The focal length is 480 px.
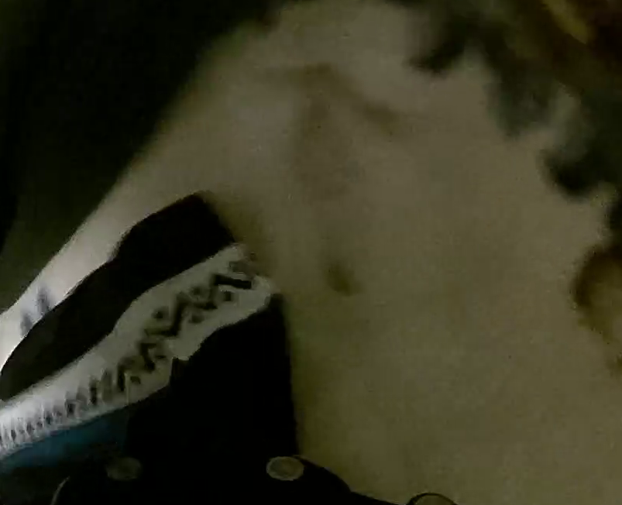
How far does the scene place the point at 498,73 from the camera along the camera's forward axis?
0.289ft

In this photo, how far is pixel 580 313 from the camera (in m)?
0.089

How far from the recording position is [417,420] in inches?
4.17

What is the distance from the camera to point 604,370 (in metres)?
0.089

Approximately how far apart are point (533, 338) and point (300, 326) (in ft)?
0.179

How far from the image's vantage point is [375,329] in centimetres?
10.7

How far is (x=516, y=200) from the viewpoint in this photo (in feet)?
0.302

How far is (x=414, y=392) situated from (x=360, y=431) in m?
0.017

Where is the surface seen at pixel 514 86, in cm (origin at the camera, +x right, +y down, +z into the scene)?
(4.3, -3.2, 8.7)

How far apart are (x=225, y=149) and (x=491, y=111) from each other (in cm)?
6.3

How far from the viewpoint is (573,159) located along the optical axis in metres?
0.085

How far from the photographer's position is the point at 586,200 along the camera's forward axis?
86 millimetres

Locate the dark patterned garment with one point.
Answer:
(144, 336)

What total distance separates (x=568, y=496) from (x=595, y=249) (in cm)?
5.7

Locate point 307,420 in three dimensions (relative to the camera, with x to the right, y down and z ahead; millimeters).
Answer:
(0, 42, 117)
